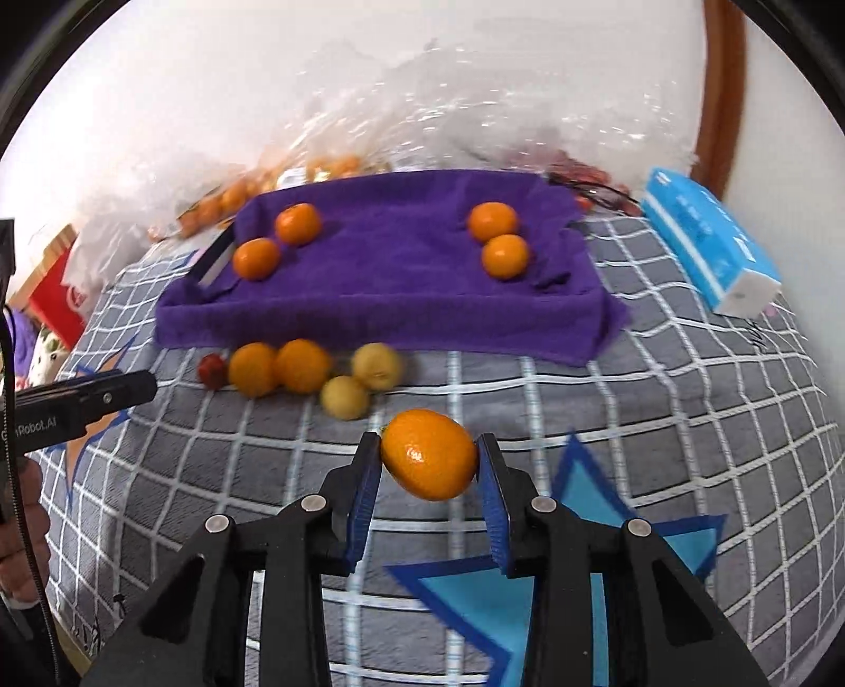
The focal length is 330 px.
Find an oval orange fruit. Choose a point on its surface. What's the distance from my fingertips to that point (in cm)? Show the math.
Where the fingertips would meet: at (431, 449), depth: about 12.9 cm
Oval orange fruit: at (429, 454), depth: about 9.8 cm
Forward = object depth - fingertip depth = 9.8 - 12.9 = -3.1 cm
Right of the fingertips: about -0.1 cm
Down from the fingertips: about -0.7 cm
Straight-line distance = sqrt(forward^2 + right^2 + down^2) = sqrt((-3.1)^2 + (-0.1)^2 + (-0.7)^2) = 3.2 cm
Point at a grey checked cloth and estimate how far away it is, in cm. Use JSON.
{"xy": [702, 411], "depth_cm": 14.3}
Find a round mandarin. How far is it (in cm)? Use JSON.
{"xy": [506, 256], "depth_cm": 21.0}
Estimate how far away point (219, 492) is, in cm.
14.5
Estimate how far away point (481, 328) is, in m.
0.177
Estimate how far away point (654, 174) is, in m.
0.230
